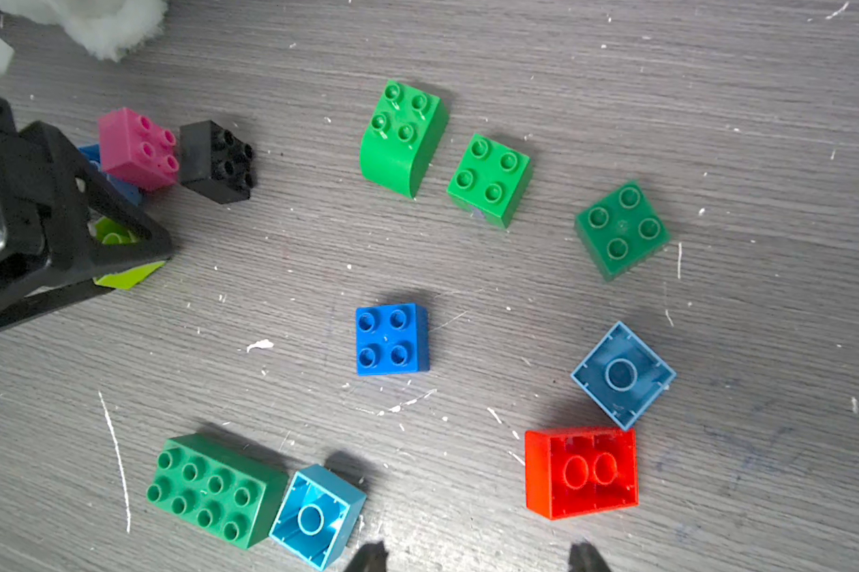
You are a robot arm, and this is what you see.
Which side of the lime lego brick at (489, 185), left or right in the camera view, faces away from the green brick at (211, 485)?
Options: left | right

right

In a Cartesian frame with y pointing up over the image, would subtracting the y of the lime lego brick at (489, 185) from the y of the blue brick at (625, 375) give a negative or positive number?
Options: positive | negative

negative

Moving the blue brick at (625, 375) only sideways to close the gap with the lime lego brick at (489, 185), does it go left or right?
Options: left | right

left

Camera's view: is rightward or leftward the way to push the green brick at (211, 485) so it ends up touching the blue brick at (625, 375)?
Options: rightward | leftward

rightward

